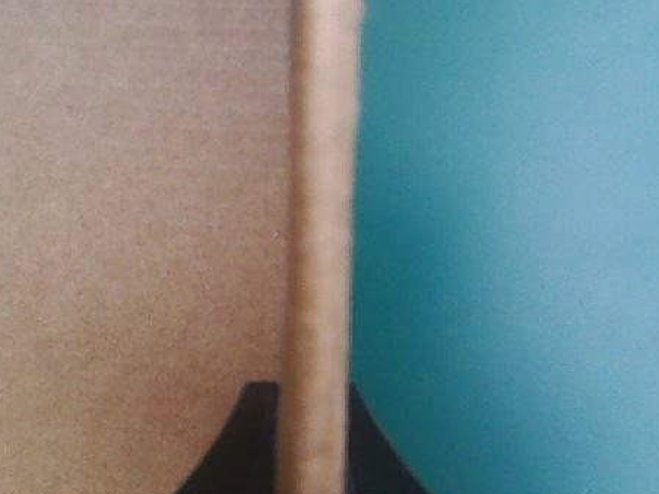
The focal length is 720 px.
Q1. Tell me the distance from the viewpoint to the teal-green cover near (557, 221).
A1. Around 0.302 meters.

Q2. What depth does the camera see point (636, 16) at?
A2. Maybe 0.308 meters.

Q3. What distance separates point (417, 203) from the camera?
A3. 0.318 meters.

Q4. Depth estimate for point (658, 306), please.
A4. The camera is 0.288 meters from point (658, 306).

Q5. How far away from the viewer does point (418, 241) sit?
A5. Roughly 0.314 meters.

